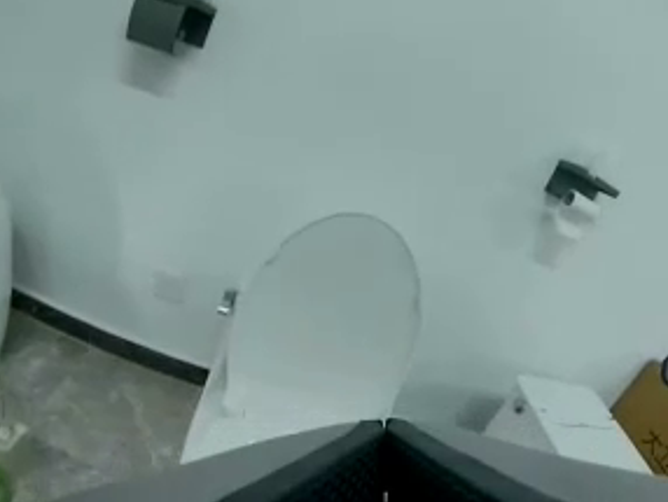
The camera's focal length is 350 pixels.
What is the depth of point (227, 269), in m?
0.928
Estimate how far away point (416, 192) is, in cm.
89.6
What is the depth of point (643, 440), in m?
1.074
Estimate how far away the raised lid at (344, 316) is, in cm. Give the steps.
Real span ≈ 34.2 cm
Endpoints: (237, 311), (419, 321)
Span in pixels = √((419 − 237)² + (321 − 311)²) = 182 px
Depth = focal length × real span ÷ span in pixels = 350 × 34.2 ÷ 182 = 65.8 cm
